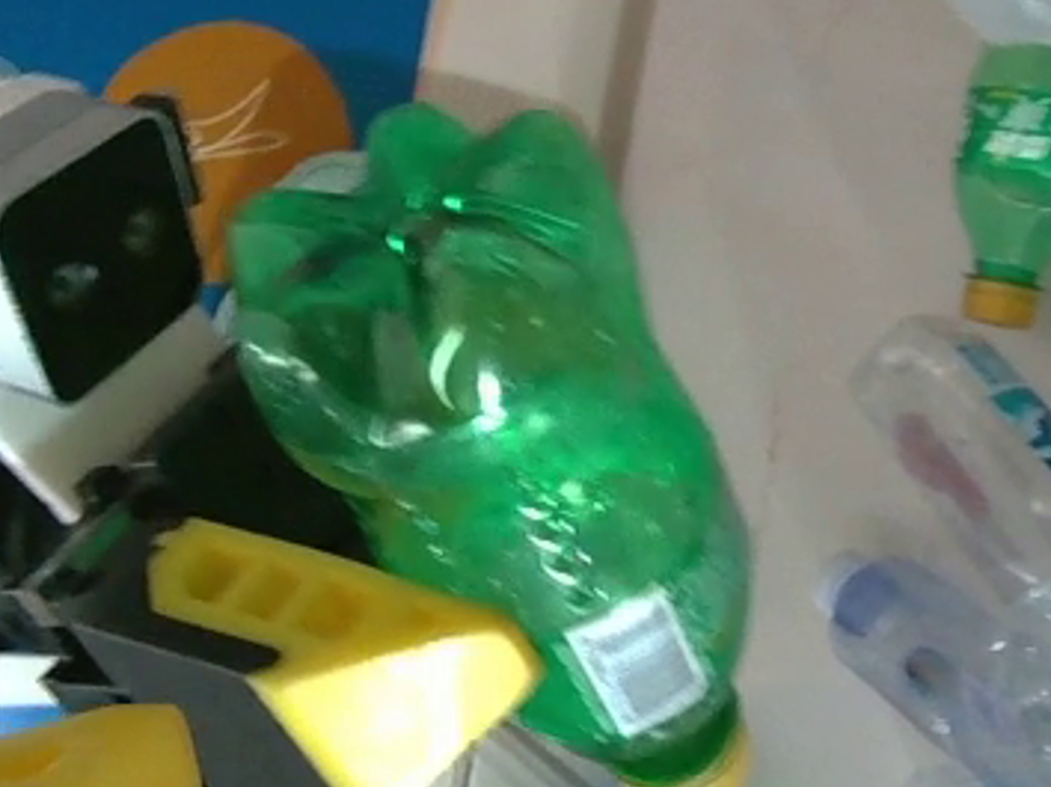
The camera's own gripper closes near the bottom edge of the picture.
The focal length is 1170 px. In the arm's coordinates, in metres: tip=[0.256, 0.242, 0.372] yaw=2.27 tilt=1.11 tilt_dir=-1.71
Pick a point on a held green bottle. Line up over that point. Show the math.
Held green bottle: at (521, 441)
Where the gripper would land: right of the image
Offset right in the image ≈ -0.064 m
Offset up in the image ≈ 0.038 m
Image right, in the arm's axes = (cos(yaw), sin(yaw)) = (cos(2.27), sin(2.27)) = (-0.644, 0.765)
Image up, in the arm's axes = (-sin(yaw), cos(yaw)) = (-0.765, -0.644)
Move = offset right × image right + offset up × image up = -0.064 × (-0.644, 0.765) + 0.038 × (-0.765, -0.644) = (0.012, -0.073) m
New position = tip + move = (0.256, 0.242) + (0.012, -0.073) = (0.268, 0.169) m
Distance to move = √(0.012² + (-0.073)²) = 0.074 m
Lined up already (within 0.02 m)? 0.074 ≥ 0.02, so no
